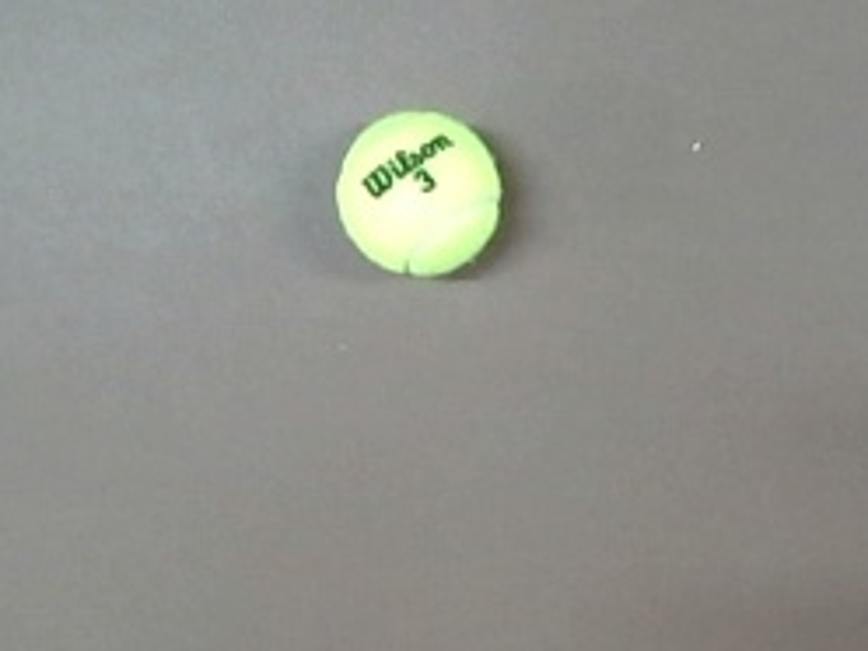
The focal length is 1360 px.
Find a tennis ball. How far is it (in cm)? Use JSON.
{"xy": [421, 190], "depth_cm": 55.0}
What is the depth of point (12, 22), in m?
0.599
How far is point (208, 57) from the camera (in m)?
0.600
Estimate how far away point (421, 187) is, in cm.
55.0
